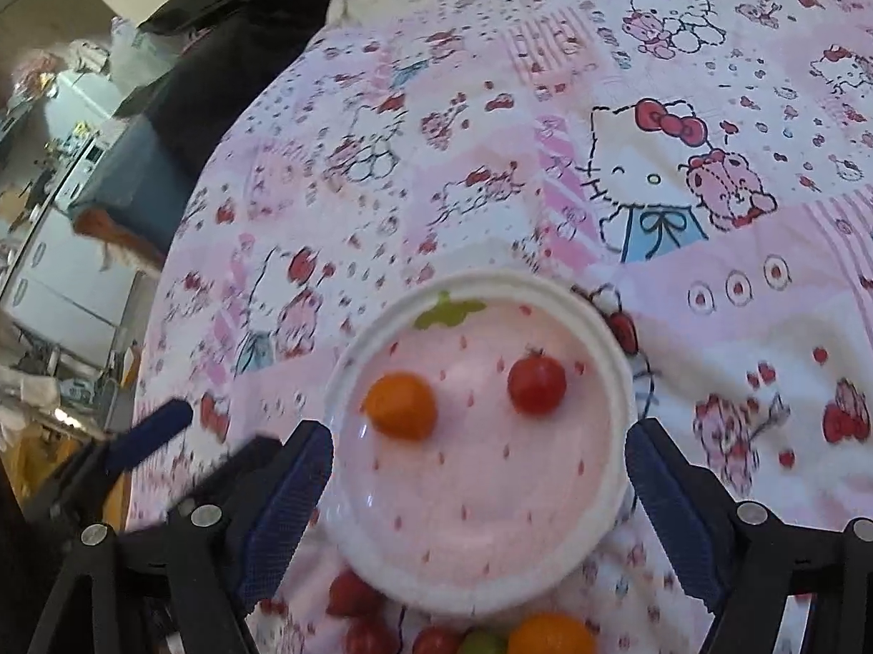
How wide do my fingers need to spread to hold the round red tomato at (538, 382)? 31 millimeters
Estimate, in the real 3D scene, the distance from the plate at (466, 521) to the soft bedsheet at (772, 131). 306 millimeters
